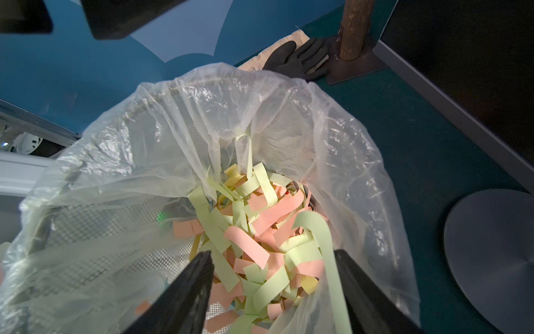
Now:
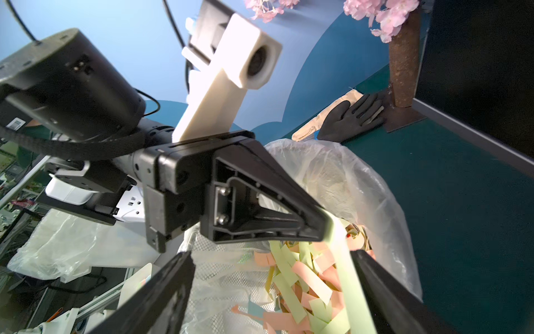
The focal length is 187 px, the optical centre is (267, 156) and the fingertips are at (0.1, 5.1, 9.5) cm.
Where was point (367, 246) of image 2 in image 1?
[306, 204]
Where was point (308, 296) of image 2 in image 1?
[241, 261]
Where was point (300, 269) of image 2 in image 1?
[233, 233]
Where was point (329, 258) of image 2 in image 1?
[267, 219]
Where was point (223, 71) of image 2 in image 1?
out of view
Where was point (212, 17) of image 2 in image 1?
out of view
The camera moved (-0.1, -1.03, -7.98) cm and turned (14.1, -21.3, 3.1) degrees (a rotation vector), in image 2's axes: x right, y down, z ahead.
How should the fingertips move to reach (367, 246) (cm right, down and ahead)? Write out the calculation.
Same point in image 1: (306, 204)
Lens distortion: small
With the camera's turn undone = (306, 204) rotated by (-14.1, 21.3, -3.1) degrees = (404, 268)
Shift in x = 404 − 367 = 37 px
Pixels from centre = 404 − 267 = 137 px
Depth = (focal length × move right − pixels from centre × move ahead) / shift = (187 × (-0.1) − 137 × (-7.98)) / 37 = (-18.7 − (-1093.26)) / 37 = 1074.56 / 37 = 29.0 cm
Right of the camera ≈ 15.5 cm
Down from the camera ≈ 13.1 cm
Offset = (right, down, depth) − fingertips = (15.5, 13.1, 29.0) − (0.1, 5.1, 9.5) = (15.4, 8.0, 19.5) cm
Would the fingertips close on that exact spot? no
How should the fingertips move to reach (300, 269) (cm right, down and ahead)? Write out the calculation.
Same point in image 1: (233, 233)
Lens distortion: small, but non-square pixels can throw off triangulation
Depth by eye ≈ 31.0 cm
Right of the camera ≈ 5.5 cm
Down from the camera ≈ 17.4 cm
Offset = (right, down, depth) − fingertips = (5.5, 17.4, 31.0) − (0.1, 5.1, 9.5) = (5.4, 12.3, 21.5) cm
Would the fingertips close on that exact spot? no
